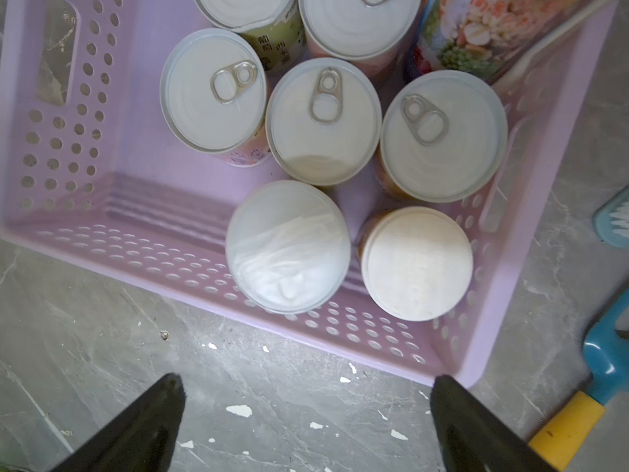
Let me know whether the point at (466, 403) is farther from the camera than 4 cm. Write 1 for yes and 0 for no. 1
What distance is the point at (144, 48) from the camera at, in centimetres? about 23.8 cm
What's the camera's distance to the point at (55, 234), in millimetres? about 195 mm
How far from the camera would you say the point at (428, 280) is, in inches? about 6.6 in
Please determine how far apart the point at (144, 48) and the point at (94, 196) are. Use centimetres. about 13.5 cm
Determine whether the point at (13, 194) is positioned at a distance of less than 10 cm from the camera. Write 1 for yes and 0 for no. 0
